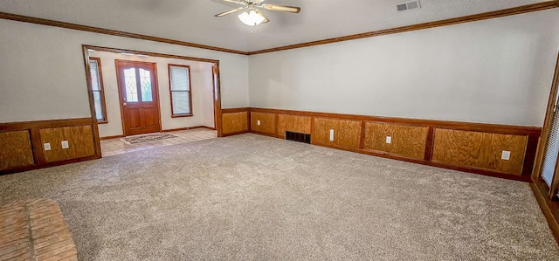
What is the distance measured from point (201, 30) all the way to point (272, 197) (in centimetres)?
386

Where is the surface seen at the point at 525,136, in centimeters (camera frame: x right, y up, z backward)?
(325, -8, -306)

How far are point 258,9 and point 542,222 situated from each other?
3.80m

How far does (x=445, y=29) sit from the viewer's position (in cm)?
348

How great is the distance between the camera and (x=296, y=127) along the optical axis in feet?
18.2

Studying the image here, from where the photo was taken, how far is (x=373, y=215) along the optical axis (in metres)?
2.26

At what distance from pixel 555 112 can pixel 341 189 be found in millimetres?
2693

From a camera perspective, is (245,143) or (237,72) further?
(237,72)

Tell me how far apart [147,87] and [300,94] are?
170 inches

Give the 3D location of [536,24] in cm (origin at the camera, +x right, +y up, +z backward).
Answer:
(322, 133, -290)

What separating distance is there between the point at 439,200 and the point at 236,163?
2.81 meters

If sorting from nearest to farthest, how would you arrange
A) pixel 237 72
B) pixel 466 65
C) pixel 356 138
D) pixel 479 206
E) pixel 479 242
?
pixel 479 242 < pixel 479 206 < pixel 466 65 < pixel 356 138 < pixel 237 72

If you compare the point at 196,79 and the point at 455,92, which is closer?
the point at 455,92

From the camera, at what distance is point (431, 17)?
345 cm

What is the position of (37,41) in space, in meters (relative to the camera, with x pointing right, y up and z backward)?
(-3.62, 1.33, -3.46)

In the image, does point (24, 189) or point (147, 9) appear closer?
point (24, 189)

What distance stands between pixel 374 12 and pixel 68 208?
468 centimetres

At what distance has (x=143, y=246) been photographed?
1.80 metres

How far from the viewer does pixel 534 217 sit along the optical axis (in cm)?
221

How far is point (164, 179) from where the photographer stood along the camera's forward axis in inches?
124

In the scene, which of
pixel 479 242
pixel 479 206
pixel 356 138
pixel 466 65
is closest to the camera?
pixel 479 242

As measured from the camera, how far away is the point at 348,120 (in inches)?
184

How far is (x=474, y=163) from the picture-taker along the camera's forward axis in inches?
134
